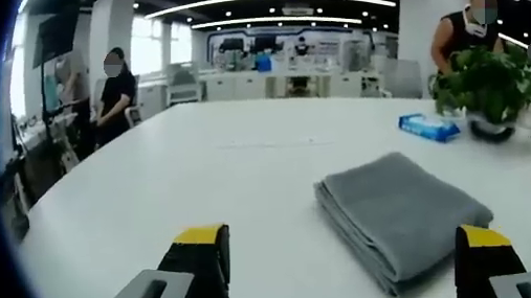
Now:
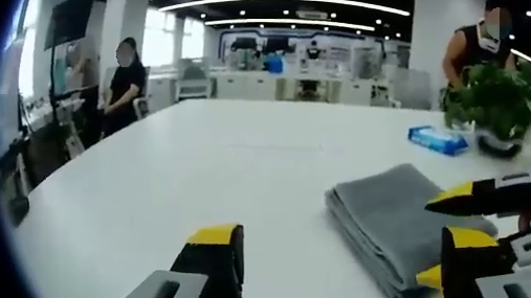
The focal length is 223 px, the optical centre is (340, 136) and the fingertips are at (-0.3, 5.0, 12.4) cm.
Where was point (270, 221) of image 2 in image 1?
[259, 218]
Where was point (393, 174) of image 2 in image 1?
[382, 163]
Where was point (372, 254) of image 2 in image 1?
[363, 246]
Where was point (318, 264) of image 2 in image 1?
[309, 257]
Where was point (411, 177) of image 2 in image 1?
[400, 165]
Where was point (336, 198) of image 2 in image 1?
[325, 190]
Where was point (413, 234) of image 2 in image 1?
[404, 224]
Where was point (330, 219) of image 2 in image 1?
[320, 211]
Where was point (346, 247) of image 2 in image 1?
[337, 239]
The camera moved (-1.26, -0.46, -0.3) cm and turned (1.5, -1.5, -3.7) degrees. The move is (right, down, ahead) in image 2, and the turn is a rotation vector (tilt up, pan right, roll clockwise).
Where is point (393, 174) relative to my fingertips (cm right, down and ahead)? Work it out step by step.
In image 1: (382, 163)
Lens distortion: small
Without the rotation = (382, 163) rotated by (-1.5, 1.5, 3.7) degrees = (386, 172)
Shift in x = 386 - 393 = -7 px, too small to triangulate
Depth ≈ 33.2 cm
Right of the camera ≈ 8.1 cm
Down from the camera ≈ 5.7 cm
Offset = (right, down, depth) - fingertips = (8.1, 5.7, 33.2) - (-0.3, 5.0, 12.4) = (8.4, 0.7, 20.8) cm
Is that point where the fingertips would close? no
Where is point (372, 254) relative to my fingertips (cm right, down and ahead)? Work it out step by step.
In image 1: (363, 246)
Lens distortion: too large to triangulate
Depth ≈ 20.4 cm
Right of the camera ≈ 3.3 cm
Down from the camera ≈ 12.1 cm
Offset = (right, down, depth) - fingertips = (3.3, 12.1, 20.4) - (-0.3, 5.0, 12.4) = (3.6, 7.1, 8.0) cm
Is that point where the fingertips would close? no
